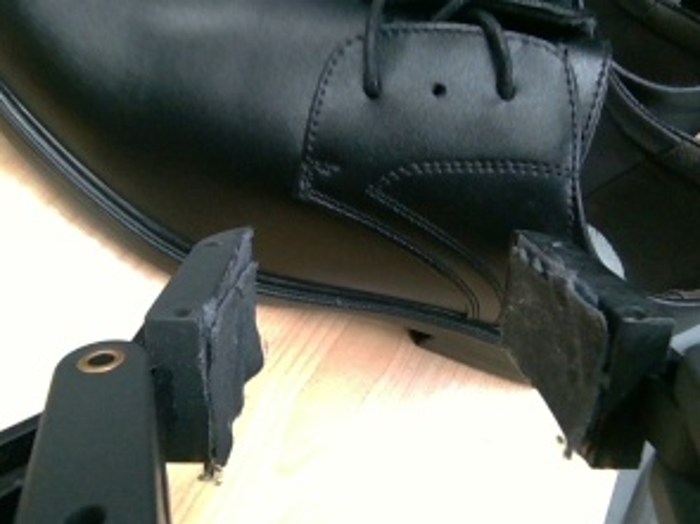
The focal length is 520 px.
Input: In this picture, how far from the camera is pixel (452,349)? (in centimetres)
Output: 20.1 cm
Input: Tell me the distance between the camera and pixel (290,280). (in centimetres)
Output: 17.1 cm
Input: Please report the distance between the lens and pixel (167,354). (in centimetres)
Output: 7.0 cm
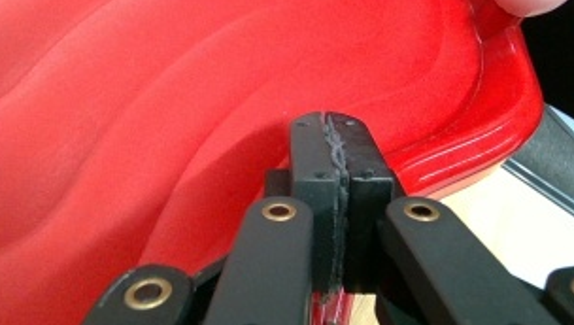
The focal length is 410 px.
Input: In this picture, how far from the camera is pixel (542,155)? (in centimetres)
Output: 128.0 cm
Input: Tell me the distance between the camera and pixel (501,14). (in centimetres)
Output: 16.8 cm
Input: Please report the distance between the lens and pixel (270,153). (in centimetres)
Output: 12.4 cm
